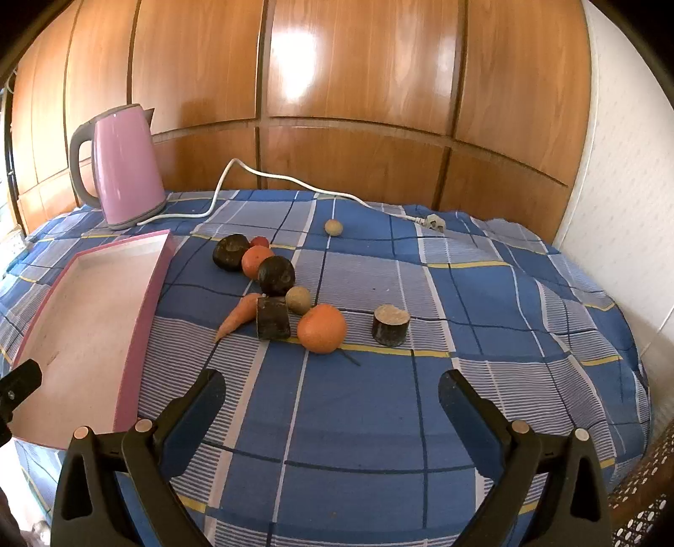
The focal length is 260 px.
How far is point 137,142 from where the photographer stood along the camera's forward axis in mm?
318

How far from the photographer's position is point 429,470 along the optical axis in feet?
0.447

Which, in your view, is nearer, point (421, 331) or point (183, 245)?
point (421, 331)

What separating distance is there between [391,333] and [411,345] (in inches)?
1.11

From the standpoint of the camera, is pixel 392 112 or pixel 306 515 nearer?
pixel 306 515

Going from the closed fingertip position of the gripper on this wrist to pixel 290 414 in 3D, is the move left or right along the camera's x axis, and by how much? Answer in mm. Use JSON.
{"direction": "left", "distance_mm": 30}

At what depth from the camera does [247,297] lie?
238 mm

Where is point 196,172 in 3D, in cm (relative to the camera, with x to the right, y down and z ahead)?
(-32.0, -28.9, 50.9)

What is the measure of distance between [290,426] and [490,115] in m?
0.622

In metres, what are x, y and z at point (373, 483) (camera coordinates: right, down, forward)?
(0.027, 0.121, 0.131)

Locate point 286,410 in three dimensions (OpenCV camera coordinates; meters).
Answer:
(-0.032, 0.084, 0.172)

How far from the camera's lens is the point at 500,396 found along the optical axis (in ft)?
0.605

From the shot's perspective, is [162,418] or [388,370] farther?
[388,370]

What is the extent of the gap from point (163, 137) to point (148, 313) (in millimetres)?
525

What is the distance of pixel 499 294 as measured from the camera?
29.9 cm

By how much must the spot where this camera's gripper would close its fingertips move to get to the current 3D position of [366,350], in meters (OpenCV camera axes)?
(0.030, 0.014, 0.095)

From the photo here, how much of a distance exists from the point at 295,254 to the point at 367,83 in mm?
371

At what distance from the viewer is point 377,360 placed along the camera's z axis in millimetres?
216

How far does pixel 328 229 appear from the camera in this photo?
37.9 centimetres

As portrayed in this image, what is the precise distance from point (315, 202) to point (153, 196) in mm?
327

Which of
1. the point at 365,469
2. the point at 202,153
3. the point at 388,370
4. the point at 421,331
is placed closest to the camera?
the point at 365,469

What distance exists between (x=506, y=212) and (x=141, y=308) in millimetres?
703

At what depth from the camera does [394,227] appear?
0.382 metres

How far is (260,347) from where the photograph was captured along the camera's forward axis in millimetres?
216

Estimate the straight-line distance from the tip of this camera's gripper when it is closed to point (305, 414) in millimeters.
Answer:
68

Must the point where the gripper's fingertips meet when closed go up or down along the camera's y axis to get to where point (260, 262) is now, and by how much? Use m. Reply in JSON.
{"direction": "up", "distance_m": 0.070}

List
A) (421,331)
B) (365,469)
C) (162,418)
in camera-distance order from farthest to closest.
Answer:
(421,331), (365,469), (162,418)
